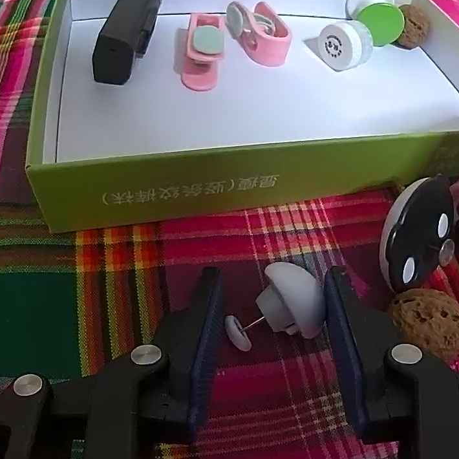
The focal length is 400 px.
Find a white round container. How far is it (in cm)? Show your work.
Pixel: (342, 46)
Edge pixels: (336, 21), (352, 69)
Span in the image = √((352 - 336)² + (69 - 21)²) = 51 px
Physical span ≈ 2.8 cm
Distance = focal length × physical span / span in the image = 400 × 2.8 / 51 = 22.0 cm
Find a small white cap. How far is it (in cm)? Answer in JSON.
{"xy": [238, 331], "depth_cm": 11.9}
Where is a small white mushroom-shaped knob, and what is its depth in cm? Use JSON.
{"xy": [293, 307], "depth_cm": 10.6}
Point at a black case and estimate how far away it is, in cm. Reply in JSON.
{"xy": [126, 39], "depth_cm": 15.9}
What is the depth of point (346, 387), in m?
0.08
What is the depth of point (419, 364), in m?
0.07
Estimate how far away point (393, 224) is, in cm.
12.4
